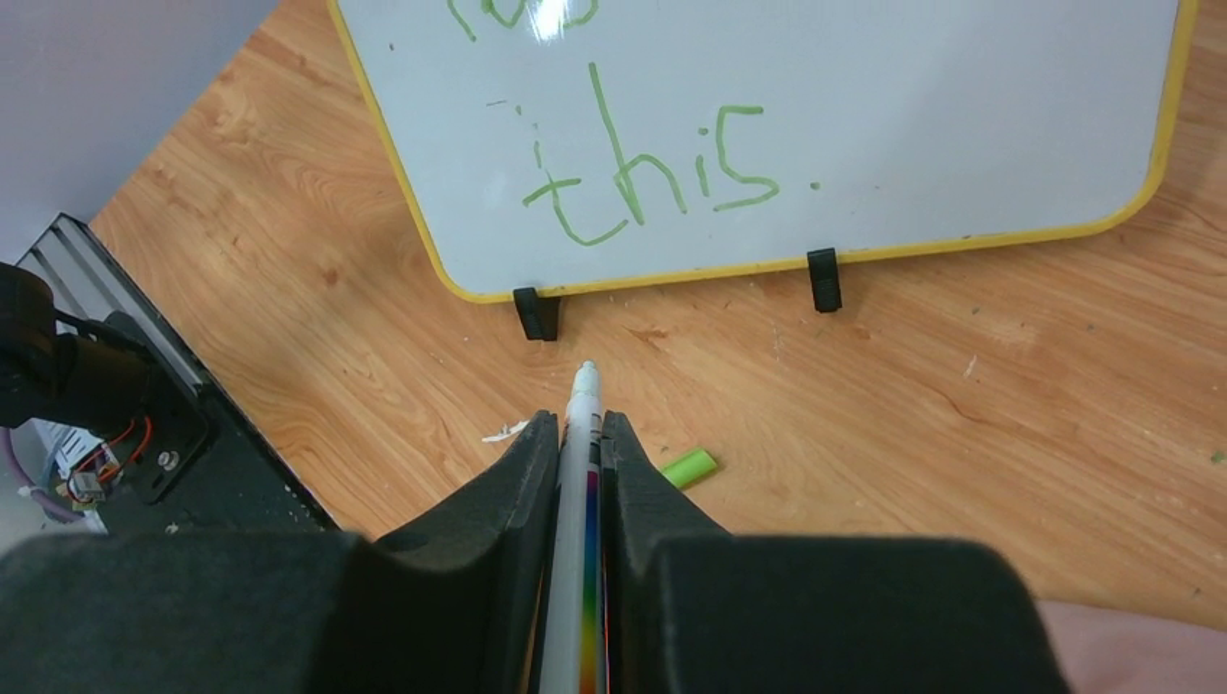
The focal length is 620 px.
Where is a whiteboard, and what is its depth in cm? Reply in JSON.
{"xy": [897, 101], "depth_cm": 26.0}
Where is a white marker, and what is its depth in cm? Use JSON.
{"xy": [586, 388], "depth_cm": 16.1}
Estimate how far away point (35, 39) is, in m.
0.570
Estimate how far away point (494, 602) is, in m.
0.062
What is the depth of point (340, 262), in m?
0.470
